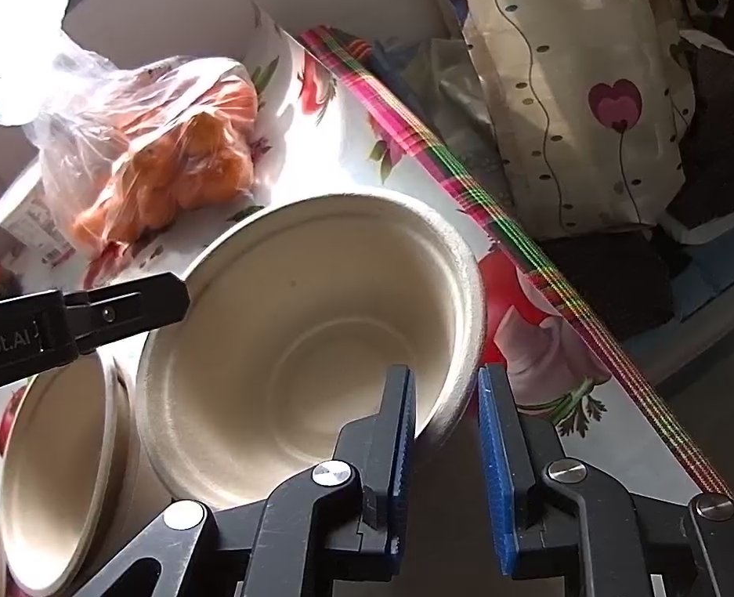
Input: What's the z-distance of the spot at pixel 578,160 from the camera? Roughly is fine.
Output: 35 cm
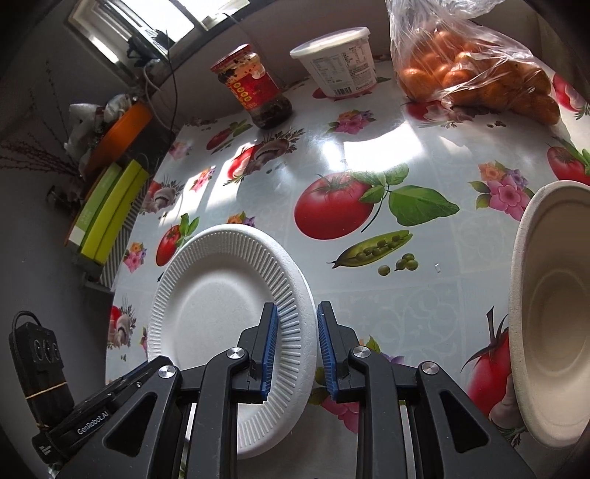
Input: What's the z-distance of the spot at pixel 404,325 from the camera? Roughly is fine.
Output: 11 cm
